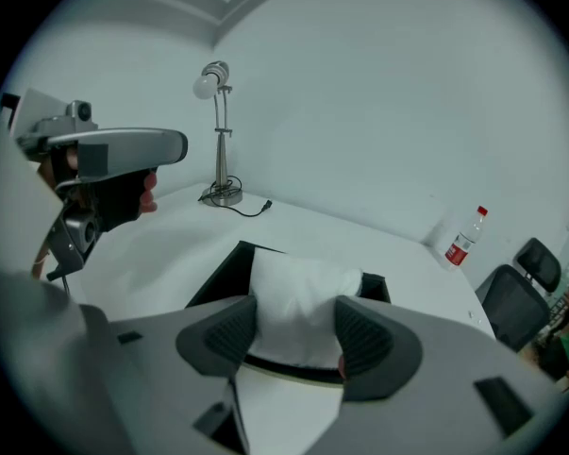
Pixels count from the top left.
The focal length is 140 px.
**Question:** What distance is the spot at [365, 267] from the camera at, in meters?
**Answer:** 0.302 meters

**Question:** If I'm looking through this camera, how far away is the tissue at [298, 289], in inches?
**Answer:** 3.8 inches

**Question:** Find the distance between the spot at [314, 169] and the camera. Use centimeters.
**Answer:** 46.6 centimeters

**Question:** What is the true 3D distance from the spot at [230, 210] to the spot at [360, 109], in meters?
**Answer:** 0.518 meters

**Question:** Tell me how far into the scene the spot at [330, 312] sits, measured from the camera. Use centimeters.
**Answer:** 8.7 centimeters

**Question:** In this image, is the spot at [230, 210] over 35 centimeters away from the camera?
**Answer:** yes

